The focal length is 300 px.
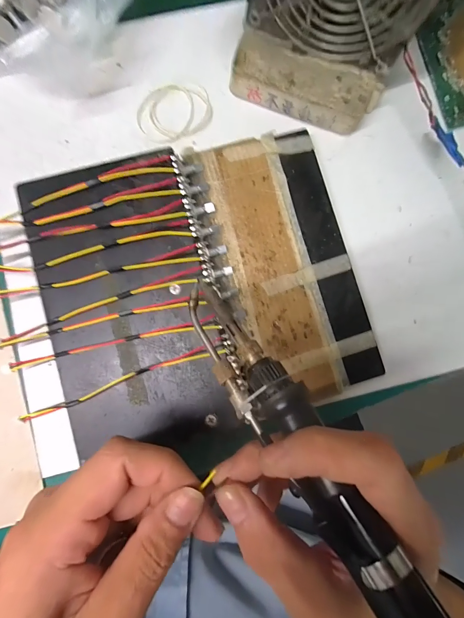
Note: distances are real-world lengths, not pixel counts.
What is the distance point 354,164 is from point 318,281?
0.364ft

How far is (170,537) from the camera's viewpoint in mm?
131

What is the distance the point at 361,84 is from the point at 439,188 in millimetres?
109

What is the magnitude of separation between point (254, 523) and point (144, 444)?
6.0 centimetres

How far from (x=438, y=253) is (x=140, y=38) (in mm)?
310

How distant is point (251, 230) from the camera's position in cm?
23.5

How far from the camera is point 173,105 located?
0.251m

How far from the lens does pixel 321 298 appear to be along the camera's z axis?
0.769 ft

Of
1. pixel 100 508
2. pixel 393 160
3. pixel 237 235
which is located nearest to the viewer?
pixel 100 508

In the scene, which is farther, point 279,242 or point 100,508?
point 279,242

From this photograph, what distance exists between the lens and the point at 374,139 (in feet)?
0.849

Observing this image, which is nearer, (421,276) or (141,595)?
(141,595)

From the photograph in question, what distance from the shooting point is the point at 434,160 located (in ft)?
0.857

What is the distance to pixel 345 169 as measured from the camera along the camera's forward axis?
0.839ft

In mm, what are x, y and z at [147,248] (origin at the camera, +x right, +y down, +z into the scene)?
(-60, -43, 215)

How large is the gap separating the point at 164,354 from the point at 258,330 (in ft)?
0.234

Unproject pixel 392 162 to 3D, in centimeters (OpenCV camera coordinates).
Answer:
(13.8, -12.6, 25.9)

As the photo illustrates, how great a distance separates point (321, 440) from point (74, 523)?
10.0 centimetres

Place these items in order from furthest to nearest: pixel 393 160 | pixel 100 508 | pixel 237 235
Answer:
pixel 393 160, pixel 237 235, pixel 100 508

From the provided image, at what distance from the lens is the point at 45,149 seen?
0.801ft

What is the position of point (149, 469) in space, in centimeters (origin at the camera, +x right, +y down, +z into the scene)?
(-3.6, 7.1, 13.3)

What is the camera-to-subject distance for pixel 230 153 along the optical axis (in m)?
0.239
